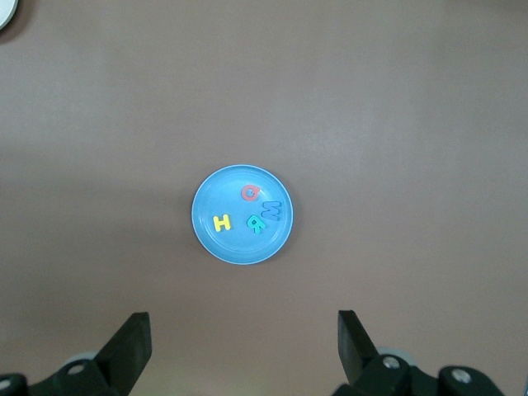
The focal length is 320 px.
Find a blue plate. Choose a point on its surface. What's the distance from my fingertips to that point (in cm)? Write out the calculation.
Where the fingertips would meet: at (244, 315), depth ~ 16.4 cm
Blue plate: at (242, 209), depth ~ 64.1 cm
Forward = object depth - fingertip depth = 64.1 - 16.4 = 47.7 cm
Right of the fingertips ~ -3.5 cm
Down from the fingertips ~ -3.8 cm
Total distance = sqrt(forward**2 + right**2 + down**2) = sqrt(47.7**2 + (-3.5)**2 + (-3.8)**2) = 48.0 cm
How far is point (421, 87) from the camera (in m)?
0.609
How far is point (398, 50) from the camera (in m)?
0.603
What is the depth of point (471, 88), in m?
0.606
